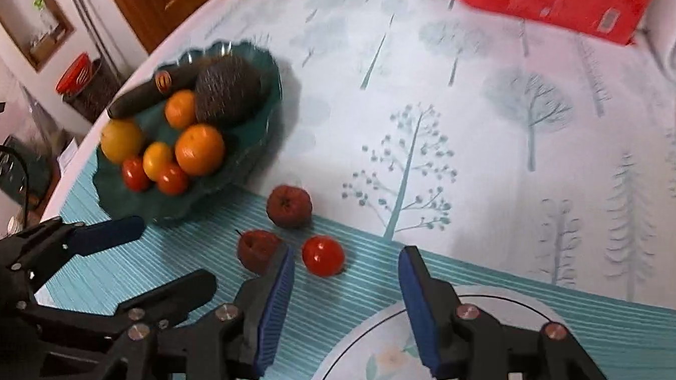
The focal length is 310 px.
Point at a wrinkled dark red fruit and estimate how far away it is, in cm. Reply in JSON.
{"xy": [287, 203], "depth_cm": 20.4}
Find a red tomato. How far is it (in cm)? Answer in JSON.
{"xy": [323, 255], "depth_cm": 18.7}
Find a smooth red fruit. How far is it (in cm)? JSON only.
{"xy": [173, 182], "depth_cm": 23.3}
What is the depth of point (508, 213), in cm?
20.1
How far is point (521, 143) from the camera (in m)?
0.228
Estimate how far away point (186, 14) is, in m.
1.114
